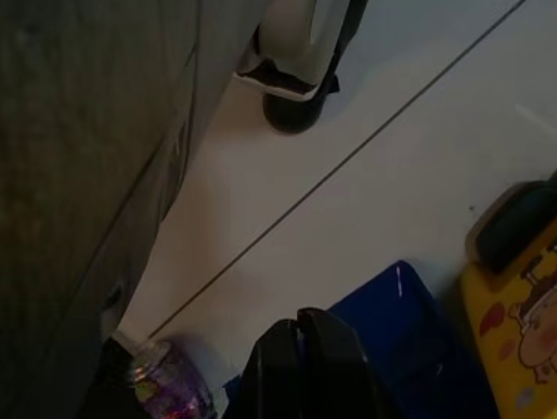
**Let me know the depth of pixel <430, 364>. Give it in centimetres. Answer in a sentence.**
Seen from the camera, pixel <430, 364> lies at a depth of 67.5cm.

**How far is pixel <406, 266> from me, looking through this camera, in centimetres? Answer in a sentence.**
From the viewpoint of this photo, pixel <406, 266> is 65.5cm away.

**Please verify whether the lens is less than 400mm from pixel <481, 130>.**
No

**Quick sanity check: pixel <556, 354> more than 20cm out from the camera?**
Yes

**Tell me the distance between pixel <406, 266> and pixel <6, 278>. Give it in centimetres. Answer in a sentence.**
In the real scene, pixel <406, 266> and pixel <6, 278> are separated by 59.4cm, point to point.

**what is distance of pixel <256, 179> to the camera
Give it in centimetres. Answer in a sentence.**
In camera coordinates, pixel <256, 179> has a depth of 64.4cm.

